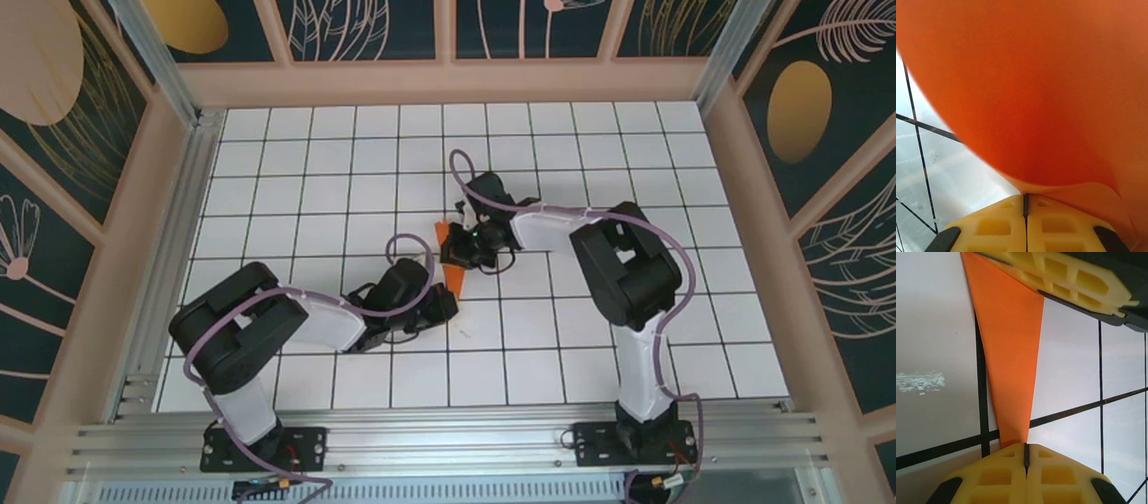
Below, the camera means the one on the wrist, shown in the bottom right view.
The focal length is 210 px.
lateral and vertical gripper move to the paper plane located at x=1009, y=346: left: 0.8 centimetres; up: 4.5 centimetres
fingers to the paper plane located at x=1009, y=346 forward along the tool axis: 1.6 centimetres
